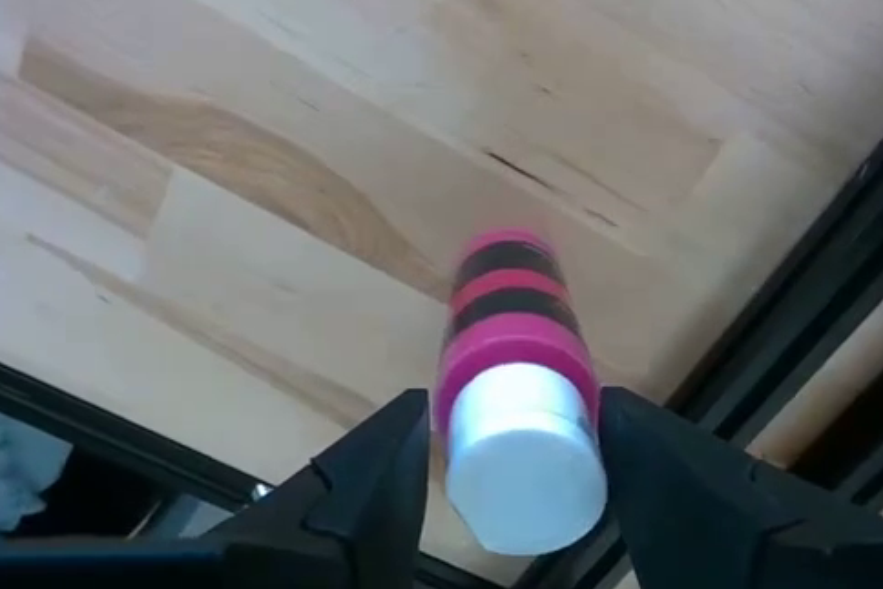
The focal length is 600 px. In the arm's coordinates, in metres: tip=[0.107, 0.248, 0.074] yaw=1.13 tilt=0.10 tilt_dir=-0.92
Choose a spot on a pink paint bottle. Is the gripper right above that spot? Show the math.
Pink paint bottle: at (511, 321)
Spot straight below the gripper: (527, 418)
Error right in the image: about -0.003 m
Error up in the image: about 0.015 m
Image right, in the arm's axes = (cos(yaw), sin(yaw)) = (cos(1.13), sin(1.13)) = (0.427, 0.904)
Image up, in the arm's axes = (-sin(yaw), cos(yaw)) = (-0.904, 0.427)
Move = error right * image right + error up * image up = -0.003 * (0.427, 0.904) + 0.015 * (-0.904, 0.427) = (-0.015, 0.004) m
Target = tip + move = (0.107, 0.248) + (-0.015, 0.004) = (0.092, 0.252) m
Distance to move = sqrt((-0.015)^2 + 0.004^2) = 0.016 m
Lined up (within 0.02 m)? 0.016 < 0.02, so yes
